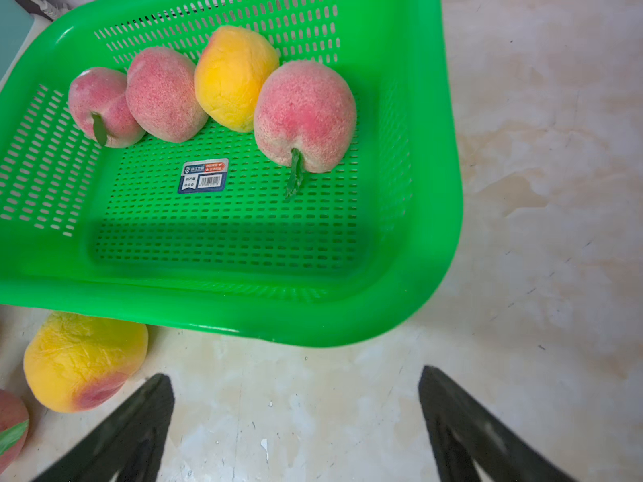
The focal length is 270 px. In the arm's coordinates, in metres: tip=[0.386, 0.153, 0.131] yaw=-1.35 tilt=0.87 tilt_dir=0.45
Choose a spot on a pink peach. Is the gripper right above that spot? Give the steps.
Pink peach: pixel (96, 91)
Spot straight below the gripper: (339, 368)
Offset right in the image ≈ -0.218 m
Offset up in the image ≈ 0.233 m
Image right, in the arm's axes = (cos(yaw), sin(yaw)) = (cos(-1.35), sin(-1.35)) = (0.219, -0.976)
Image up, in the arm's axes = (-sin(yaw), cos(yaw)) = (0.976, 0.219)
Move = offset right × image right + offset up × image up = -0.218 × (0.219, -0.976) + 0.233 × (0.976, 0.219) = (0.180, 0.264) m
Target = tip + move = (0.386, 0.153) + (0.180, 0.264) = (0.566, 0.417) m
Distance to move = √(0.180² + 0.264²) = 0.320 m
Lined up (within 0.02 m)? 0.320 ≥ 0.02, so no
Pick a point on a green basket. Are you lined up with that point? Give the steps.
Green basket: pixel (69, 228)
Spot straight below the gripper: (339, 368)
Offset right in the image ≈ -0.278 m
Offset up in the image ≈ 0.123 m
Image right, in the arm's axes = (cos(yaw), sin(yaw)) = (cos(-1.35), sin(-1.35)) = (0.219, -0.976)
Image up, in the arm's axes = (-sin(yaw), cos(yaw)) = (0.976, 0.219)
Move = offset right × image right + offset up × image up = -0.278 × (0.219, -0.976) + 0.123 × (0.976, 0.219) = (0.059, 0.298) m
Target = tip + move = (0.386, 0.153) + (0.059, 0.298) = (0.445, 0.451) m
Distance to move = √(0.059² + 0.298²) = 0.304 m
Lined up (within 0.02 m)? 0.304 ≥ 0.02, so no
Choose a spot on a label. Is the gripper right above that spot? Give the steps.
Label: pixel (203, 174)
Spot straight below the gripper: (339, 368)
Offset right in the image ≈ -0.129 m
Offset up in the image ≈ 0.167 m
Image right, in the arm's axes = (cos(yaw), sin(yaw)) = (cos(-1.35), sin(-1.35)) = (0.219, -0.976)
Image up, in the arm's axes = (-sin(yaw), cos(yaw)) = (0.976, 0.219)
Move = offset right × image right + offset up × image up = -0.129 × (0.219, -0.976) + 0.167 × (0.976, 0.219) = (0.135, 0.162) m
Target = tip + move = (0.386, 0.153) + (0.135, 0.162) = (0.521, 0.315) m
Distance to move = √(0.135² + 0.162²) = 0.211 m
Lined up (within 0.02 m)? 0.211 ≥ 0.02, so no
